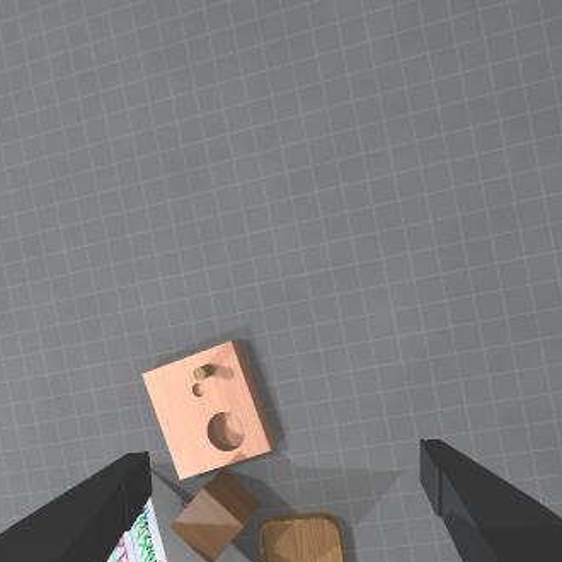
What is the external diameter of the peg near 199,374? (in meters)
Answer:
0.01 meters
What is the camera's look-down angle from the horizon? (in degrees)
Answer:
76 deg
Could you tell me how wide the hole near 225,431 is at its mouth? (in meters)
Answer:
0.03 meters
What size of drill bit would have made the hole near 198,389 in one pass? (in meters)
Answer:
0.01 meters
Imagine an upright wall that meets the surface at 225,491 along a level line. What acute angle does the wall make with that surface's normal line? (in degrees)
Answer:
90 deg
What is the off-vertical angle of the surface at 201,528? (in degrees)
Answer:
90 deg
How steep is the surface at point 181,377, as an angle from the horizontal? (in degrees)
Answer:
0 deg
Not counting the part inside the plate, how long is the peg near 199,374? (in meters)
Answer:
0.02 meters
